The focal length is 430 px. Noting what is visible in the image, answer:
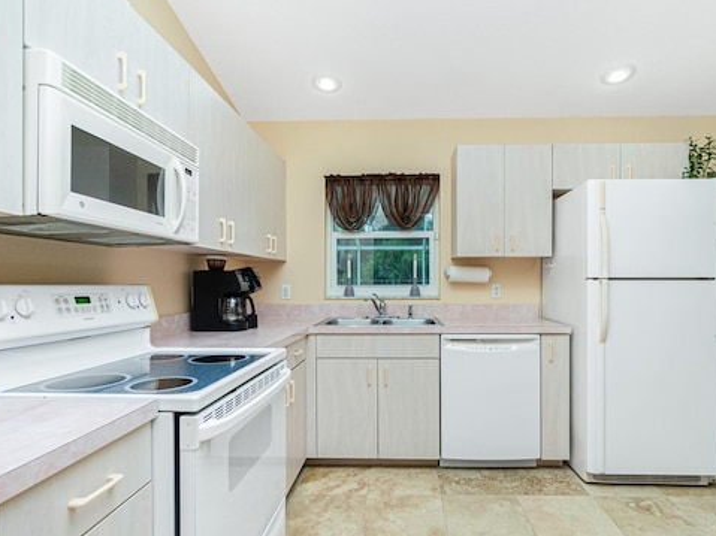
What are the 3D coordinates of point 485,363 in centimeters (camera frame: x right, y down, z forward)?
(80, 60, 262)

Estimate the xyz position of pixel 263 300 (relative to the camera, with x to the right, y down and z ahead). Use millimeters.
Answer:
(-725, 262, 3429)

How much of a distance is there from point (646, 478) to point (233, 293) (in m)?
2.67

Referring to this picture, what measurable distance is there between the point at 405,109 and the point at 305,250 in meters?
1.31

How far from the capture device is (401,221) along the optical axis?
326 centimetres

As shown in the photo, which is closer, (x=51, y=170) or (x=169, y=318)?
(x=51, y=170)

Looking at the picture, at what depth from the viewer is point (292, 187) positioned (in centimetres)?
346

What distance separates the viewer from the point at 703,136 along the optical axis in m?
3.07

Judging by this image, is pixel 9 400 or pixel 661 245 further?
pixel 661 245

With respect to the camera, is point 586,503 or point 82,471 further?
point 586,503

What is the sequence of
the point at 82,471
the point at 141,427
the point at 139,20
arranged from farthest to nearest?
the point at 139,20, the point at 141,427, the point at 82,471

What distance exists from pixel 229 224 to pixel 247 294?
56 centimetres

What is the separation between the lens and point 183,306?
2.73m

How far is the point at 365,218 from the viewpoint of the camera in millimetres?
3324

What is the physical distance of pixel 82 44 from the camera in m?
1.33

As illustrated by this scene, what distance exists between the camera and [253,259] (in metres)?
3.07

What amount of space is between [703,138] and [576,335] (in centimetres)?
194

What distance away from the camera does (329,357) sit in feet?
8.99

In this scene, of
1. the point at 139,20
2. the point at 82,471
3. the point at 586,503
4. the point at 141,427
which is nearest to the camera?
the point at 82,471

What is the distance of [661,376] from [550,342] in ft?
2.02

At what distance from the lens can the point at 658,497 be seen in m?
2.21

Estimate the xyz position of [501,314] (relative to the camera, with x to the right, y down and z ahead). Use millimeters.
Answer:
(1105, 357, 3207)

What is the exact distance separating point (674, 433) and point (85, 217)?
2.97 m
